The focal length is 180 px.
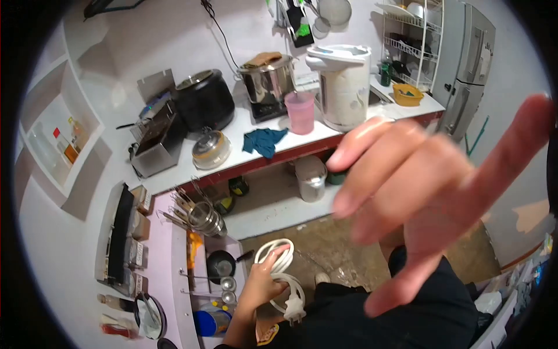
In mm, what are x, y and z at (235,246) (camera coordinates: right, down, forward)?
(-407, 605, 1300)

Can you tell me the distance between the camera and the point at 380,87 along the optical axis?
0.99m

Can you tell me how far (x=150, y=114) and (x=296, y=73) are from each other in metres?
1.01

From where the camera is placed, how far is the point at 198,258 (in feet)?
2.94

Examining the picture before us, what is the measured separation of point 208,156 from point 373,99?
96.8 centimetres

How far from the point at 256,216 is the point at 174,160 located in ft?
2.90

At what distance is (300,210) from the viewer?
57.59 inches

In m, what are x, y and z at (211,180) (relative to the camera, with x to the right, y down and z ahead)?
(-0.366, 0.043, 0.813)

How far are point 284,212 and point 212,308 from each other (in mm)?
961

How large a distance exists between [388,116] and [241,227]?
1.34m

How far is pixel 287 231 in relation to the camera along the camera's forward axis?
4.714 ft

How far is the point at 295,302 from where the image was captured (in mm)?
190

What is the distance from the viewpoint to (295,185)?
1503 millimetres

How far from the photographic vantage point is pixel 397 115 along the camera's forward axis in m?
0.79

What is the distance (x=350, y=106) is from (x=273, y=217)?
43.46 inches

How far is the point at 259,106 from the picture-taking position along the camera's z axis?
96.6 cm

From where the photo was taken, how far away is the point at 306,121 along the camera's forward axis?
69.4cm

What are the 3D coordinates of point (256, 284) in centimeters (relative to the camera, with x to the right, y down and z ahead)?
(-5.6, 21.5, 28.6)
